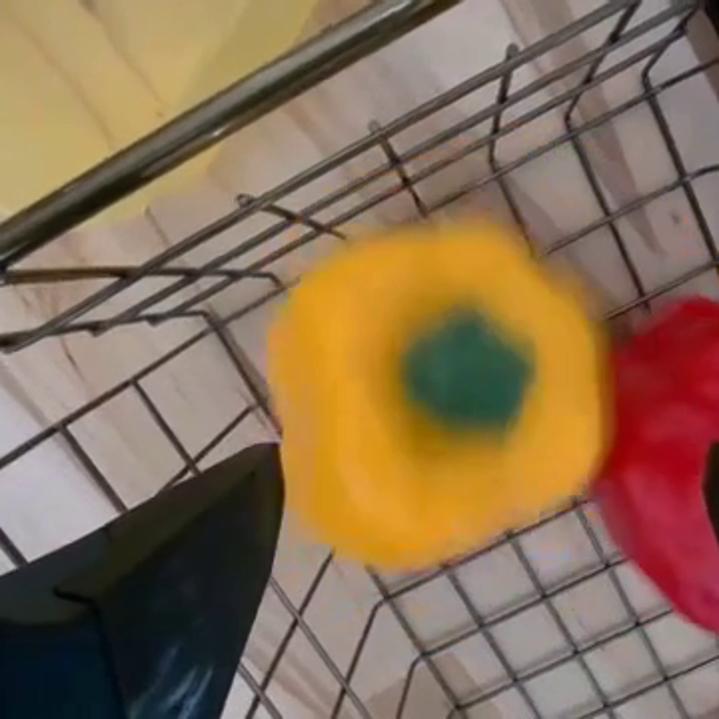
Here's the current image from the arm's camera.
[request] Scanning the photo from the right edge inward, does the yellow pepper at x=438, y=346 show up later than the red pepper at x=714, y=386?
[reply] yes
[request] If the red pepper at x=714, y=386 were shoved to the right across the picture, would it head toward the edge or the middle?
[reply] the edge
